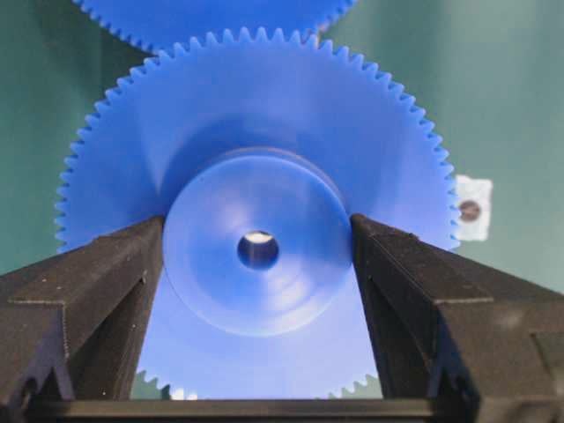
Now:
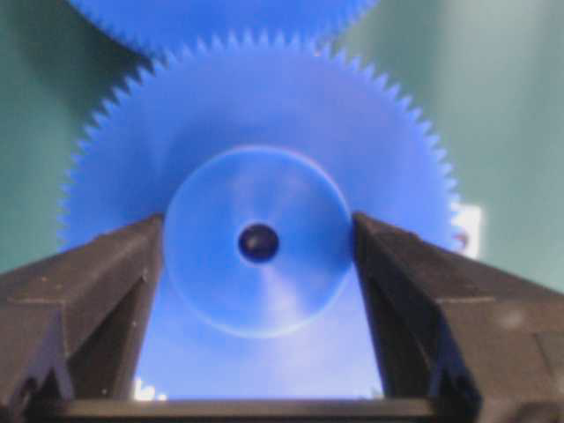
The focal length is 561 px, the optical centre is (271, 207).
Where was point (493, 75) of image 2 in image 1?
hidden
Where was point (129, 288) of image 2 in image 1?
on the gripper
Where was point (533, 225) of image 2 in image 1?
hidden
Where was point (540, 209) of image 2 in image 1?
hidden
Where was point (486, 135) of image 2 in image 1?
hidden
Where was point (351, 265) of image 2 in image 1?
moved
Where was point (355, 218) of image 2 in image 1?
moved
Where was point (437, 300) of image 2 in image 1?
on the gripper
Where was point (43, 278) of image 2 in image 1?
on the gripper
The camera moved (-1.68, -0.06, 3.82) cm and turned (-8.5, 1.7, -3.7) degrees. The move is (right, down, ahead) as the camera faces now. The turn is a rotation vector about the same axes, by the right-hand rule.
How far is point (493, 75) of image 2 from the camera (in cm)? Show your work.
Match in image 1: hidden, so can't triangulate
Depth by eye: about 22.9 cm
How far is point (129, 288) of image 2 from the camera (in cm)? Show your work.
Match in image 1: it moves with the camera, so can't triangulate
Depth by eye: about 14.1 cm
